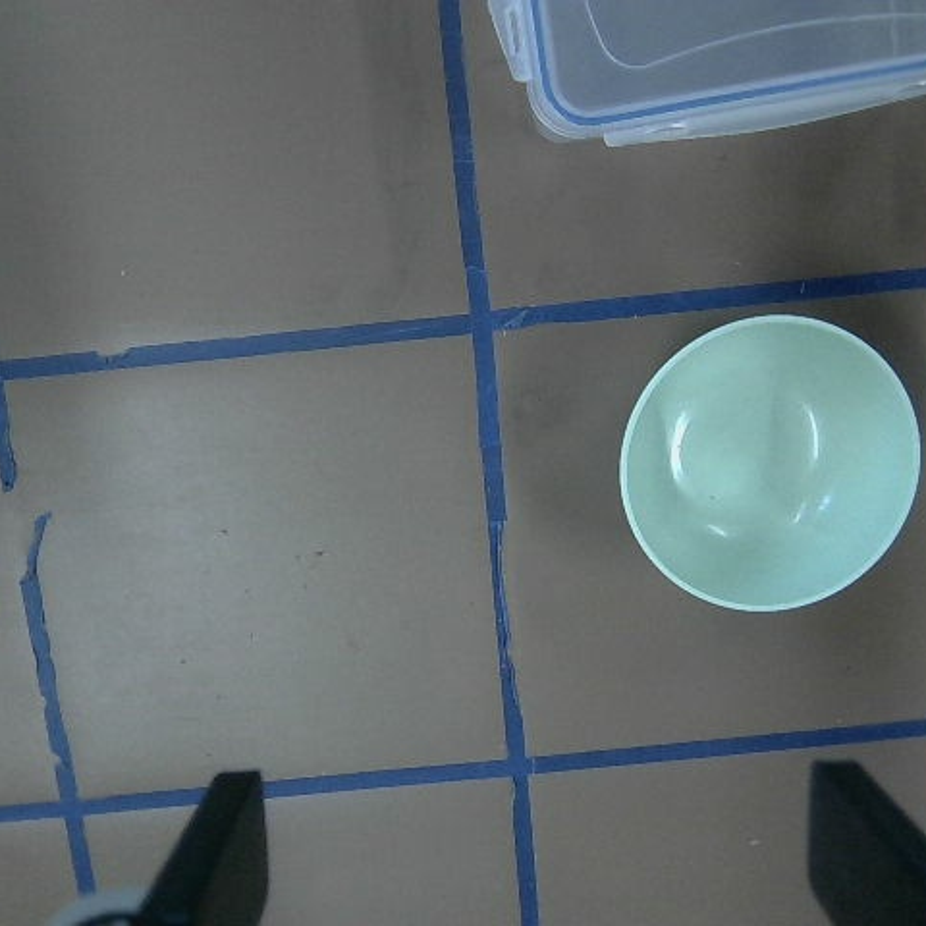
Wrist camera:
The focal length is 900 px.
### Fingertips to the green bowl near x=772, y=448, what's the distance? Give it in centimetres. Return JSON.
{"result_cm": 33.4}

